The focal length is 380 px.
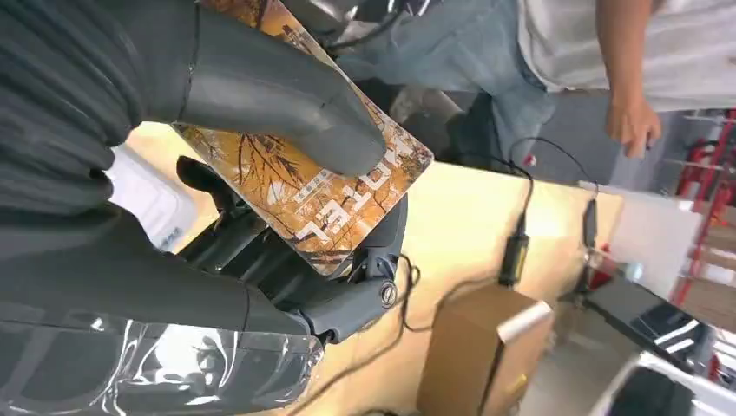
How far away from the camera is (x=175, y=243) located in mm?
306

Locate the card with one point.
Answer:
[312, 187]
